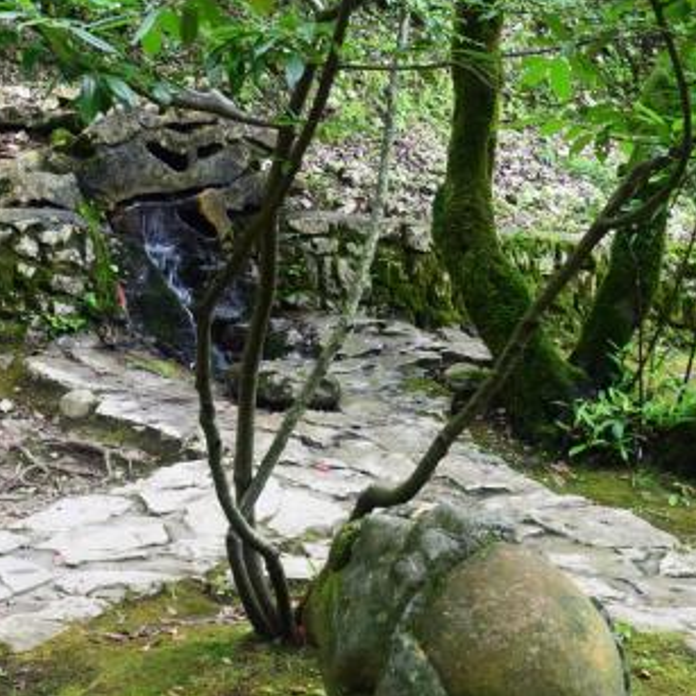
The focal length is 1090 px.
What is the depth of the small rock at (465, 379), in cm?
677.3
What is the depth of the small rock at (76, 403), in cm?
619.1
